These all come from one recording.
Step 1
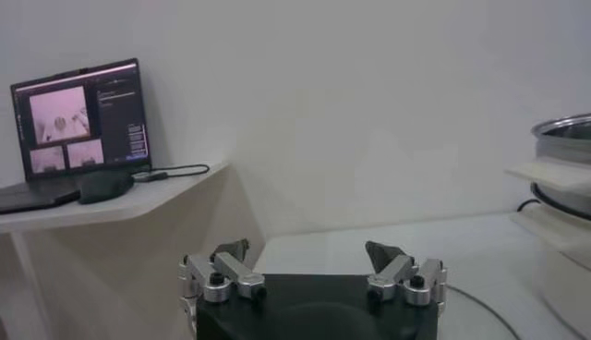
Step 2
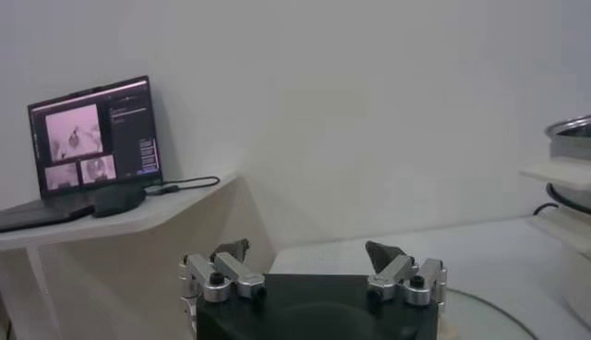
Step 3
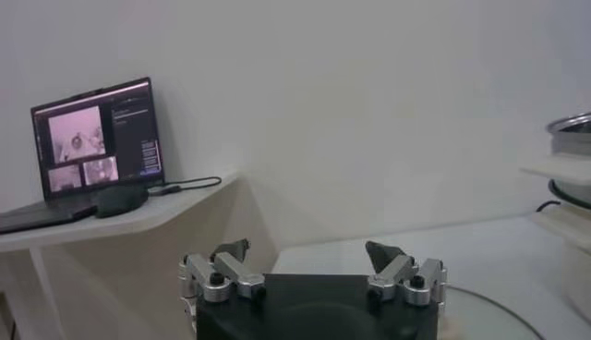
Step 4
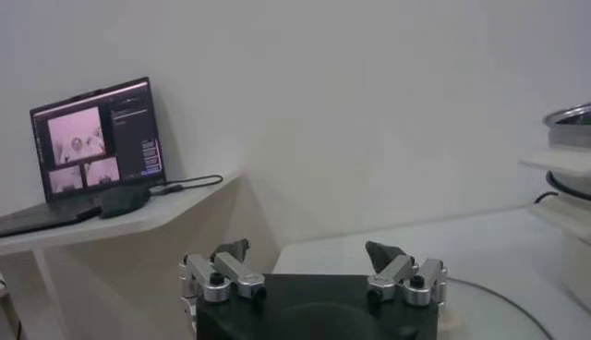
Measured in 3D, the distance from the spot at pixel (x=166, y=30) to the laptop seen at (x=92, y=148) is 33.0 cm.
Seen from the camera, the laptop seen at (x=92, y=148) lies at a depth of 72.7 cm.
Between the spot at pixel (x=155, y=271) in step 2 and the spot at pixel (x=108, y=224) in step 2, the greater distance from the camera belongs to the spot at pixel (x=155, y=271) in step 2.
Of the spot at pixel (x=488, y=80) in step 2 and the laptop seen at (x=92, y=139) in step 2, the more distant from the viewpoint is the laptop seen at (x=92, y=139) in step 2.
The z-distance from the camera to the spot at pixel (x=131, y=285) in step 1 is 80.8 cm.
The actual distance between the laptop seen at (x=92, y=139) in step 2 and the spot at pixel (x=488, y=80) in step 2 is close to 89.0 cm.
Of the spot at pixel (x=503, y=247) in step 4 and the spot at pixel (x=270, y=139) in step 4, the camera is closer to the spot at pixel (x=503, y=247) in step 4.
